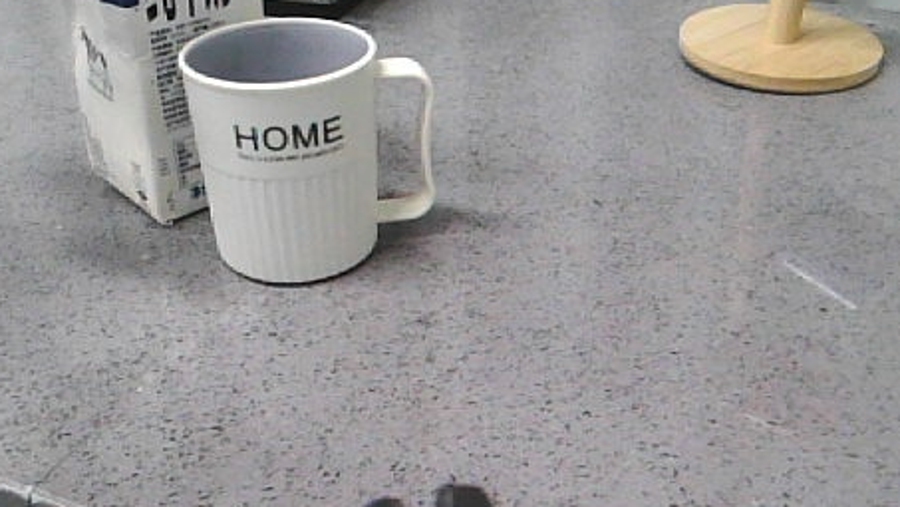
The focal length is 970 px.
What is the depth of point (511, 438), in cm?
33.3
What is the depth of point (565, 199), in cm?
47.7
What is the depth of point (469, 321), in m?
0.394
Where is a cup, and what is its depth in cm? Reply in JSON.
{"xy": [297, 144], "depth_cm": 36.8}
